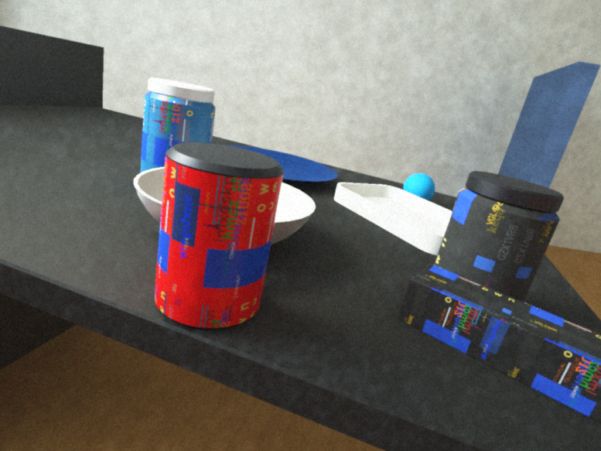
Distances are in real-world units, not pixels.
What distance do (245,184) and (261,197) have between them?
1.5 cm

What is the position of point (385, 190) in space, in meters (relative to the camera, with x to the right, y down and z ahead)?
(0.155, -0.063, 0.698)

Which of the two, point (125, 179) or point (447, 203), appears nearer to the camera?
point (125, 179)

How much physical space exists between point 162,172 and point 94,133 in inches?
17.05

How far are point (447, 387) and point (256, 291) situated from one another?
138 millimetres

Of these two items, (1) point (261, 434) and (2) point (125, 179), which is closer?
(2) point (125, 179)

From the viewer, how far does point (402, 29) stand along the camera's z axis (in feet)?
8.523

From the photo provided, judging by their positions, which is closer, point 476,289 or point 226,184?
point 226,184

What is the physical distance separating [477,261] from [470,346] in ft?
0.246

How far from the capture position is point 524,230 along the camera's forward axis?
0.992 ft

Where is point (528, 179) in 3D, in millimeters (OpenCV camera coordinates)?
(1268, -253, 2128)

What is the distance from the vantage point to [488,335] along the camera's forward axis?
27.1 cm

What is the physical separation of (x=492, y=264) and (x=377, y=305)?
0.330 ft

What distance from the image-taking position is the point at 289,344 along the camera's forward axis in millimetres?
254

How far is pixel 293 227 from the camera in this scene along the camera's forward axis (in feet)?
1.151

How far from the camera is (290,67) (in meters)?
2.611

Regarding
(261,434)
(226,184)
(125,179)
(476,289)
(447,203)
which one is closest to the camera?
(226,184)

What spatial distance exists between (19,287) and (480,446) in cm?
32.0

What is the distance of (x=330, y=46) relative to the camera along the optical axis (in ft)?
8.498

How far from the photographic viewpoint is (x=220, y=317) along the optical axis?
24.6cm

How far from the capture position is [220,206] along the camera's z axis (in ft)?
0.718

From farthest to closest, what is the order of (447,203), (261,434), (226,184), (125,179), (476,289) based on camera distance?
(261,434) → (447,203) → (125,179) → (476,289) → (226,184)

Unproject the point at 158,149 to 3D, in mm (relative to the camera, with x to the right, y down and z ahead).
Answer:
(-169, -90, 459)
